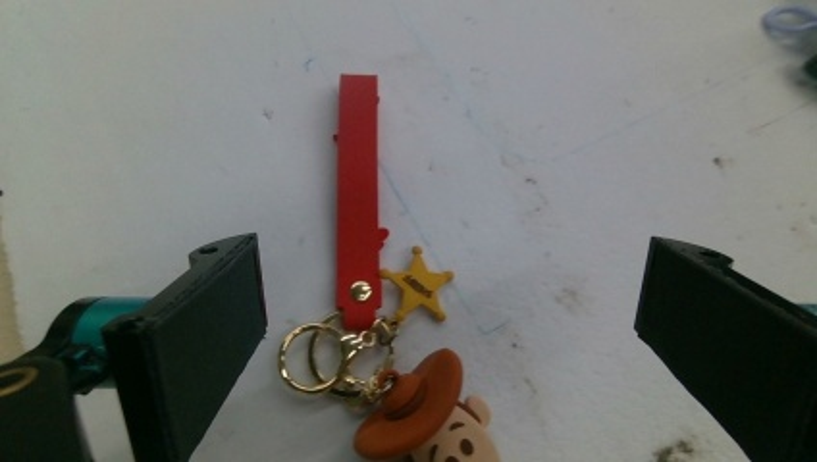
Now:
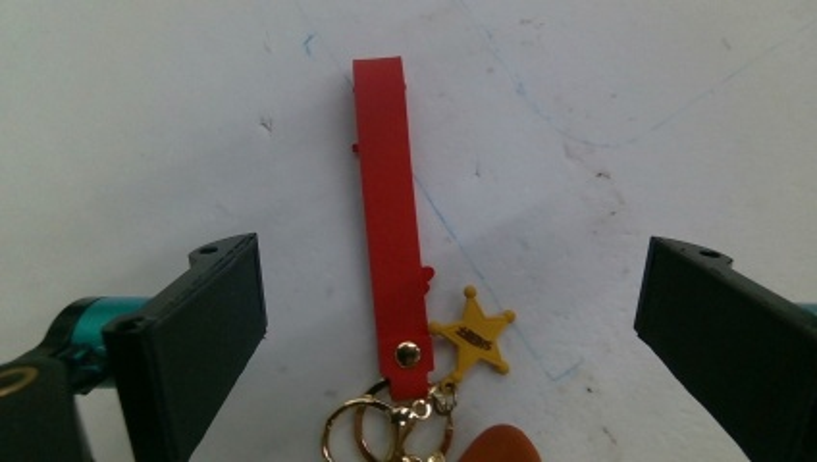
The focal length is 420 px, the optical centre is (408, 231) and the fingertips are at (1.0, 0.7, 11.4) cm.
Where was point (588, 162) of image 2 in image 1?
[519, 170]
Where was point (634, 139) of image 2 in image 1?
[556, 158]
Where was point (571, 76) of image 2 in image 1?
[508, 109]
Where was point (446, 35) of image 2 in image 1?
[414, 71]
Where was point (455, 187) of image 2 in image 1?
[412, 176]
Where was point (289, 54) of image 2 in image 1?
[292, 69]
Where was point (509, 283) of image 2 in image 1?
[451, 252]
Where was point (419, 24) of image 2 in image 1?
[394, 61]
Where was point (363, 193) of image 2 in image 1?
[337, 166]
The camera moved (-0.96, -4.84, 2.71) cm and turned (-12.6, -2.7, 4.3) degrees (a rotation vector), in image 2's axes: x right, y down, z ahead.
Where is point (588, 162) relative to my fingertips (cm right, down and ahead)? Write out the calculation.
Same point in image 1: (519, 170)
Lens distortion: small
Without the rotation = (519, 170) rotated by (12.6, 2.7, -4.3) degrees = (539, 60)
Shift in y = 60 - 162 = -102 px
Pixels from centre = 60 - 231 = -171 px
Depth = (focal length * move down - pixels from centre * move ahead) / shift = (420 * (-4.84) - (-171) * 2.71) / (-102) = (-2032.8 - (-463.41)) / (-102) = -1569.39 / (-102) = 15.4 cm
Right of the camera = (x - centre x) * depth / focal length = (588 - 408) * 15.4 / 420 = 6.6 cm
Down from the camera = (y - centre y) * depth / focal length = (162 - 231) * 15.4 / 420 = -2.5 cm
From the fingertips = (right, down, depth) - fingertips = (6.6, -2.5, 15.4) - (1.0, 0.7, 11.4) = (5.6, -3.2, 4.0) cm
Would the fingertips close on that exact spot? no
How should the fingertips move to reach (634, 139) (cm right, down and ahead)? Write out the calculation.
Same point in image 1: (556, 158)
Lens distortion: small
Without the rotation = (556, 158) rotated by (12.6, 2.7, -4.3) degrees = (580, 42)
Shift in y = 42 - 139 = -97 px
Pixels from centre = 42 - 231 = -189 px
Depth = (focal length * move down - pixels from centre * move ahead) / shift = (420 * (-4.84) - (-189) * 2.71) / (-97) = (-2032.8 - (-512.19)) / (-97) = -1520.61 / (-97) = 15.7 cm
Right of the camera = (x - centre x) * depth / focal length = (634 - 408) * 15.7 / 420 = 8.4 cm
Down from the camera = (y - centre y) * depth / focal length = (139 - 231) * 15.7 / 420 = -3.4 cm
From the fingertips = (right, down, depth) - fingertips = (8.4, -3.4, 15.7) - (1.0, 0.7, 11.4) = (7.4, -4.1, 4.3) cm
Would the fingertips close on that exact spot? no
